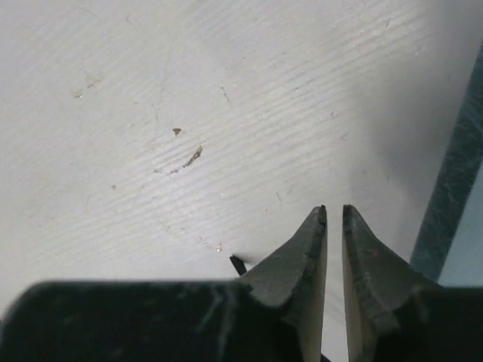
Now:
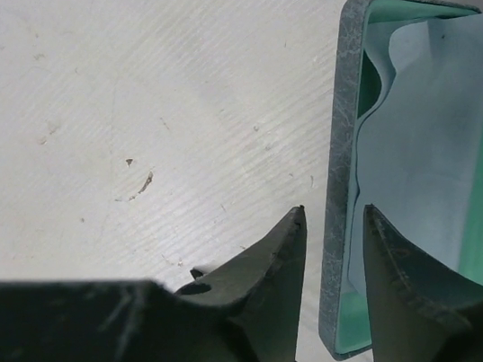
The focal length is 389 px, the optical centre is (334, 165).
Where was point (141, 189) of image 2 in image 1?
[186, 164]
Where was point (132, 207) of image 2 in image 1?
[173, 181]
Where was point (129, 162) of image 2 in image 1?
[177, 131]
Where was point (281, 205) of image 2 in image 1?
[346, 202]
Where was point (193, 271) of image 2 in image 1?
[233, 258]
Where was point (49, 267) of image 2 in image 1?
[69, 231]
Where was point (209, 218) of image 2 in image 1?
[260, 205]
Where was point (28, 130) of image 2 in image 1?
[62, 80]
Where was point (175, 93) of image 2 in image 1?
[244, 61]
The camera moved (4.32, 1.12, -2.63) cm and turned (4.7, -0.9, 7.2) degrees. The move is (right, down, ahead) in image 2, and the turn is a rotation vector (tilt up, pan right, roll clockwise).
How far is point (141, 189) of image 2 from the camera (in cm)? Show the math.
Match in image 1: (186, 164)
Lens distortion: small
Corrected for the turn = (186, 164) rotated by (-4.7, 0.9, -7.2) degrees = (195, 214)
Parallax in x = 195 - 141 = 54 px
Pixels from centre = 195 - 334 = -139 px
Depth = (focal length * move right - pixels from centre * move ahead) / parallax = (389 * 4.32 - (-139) * (-2.63)) / 54 = (1680.48 - 365.57) / 54 = 1314.91 / 54 = 24.4 cm
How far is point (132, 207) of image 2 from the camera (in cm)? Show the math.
Match in image 1: (173, 181)
Lens distortion: small
Corrected for the turn = (173, 181) rotated by (-4.7, 0.9, -7.2) degrees = (184, 233)
Parallax in x = 184 - 132 = 52 px
Pixels from centre = 184 - 334 = -150 px
Depth = (focal length * move right - pixels from centre * move ahead) / parallax = (389 * 4.32 - (-150) * (-2.63)) / 52 = (1680.48 - 394.5) / 52 = 1285.98 / 52 = 24.7 cm
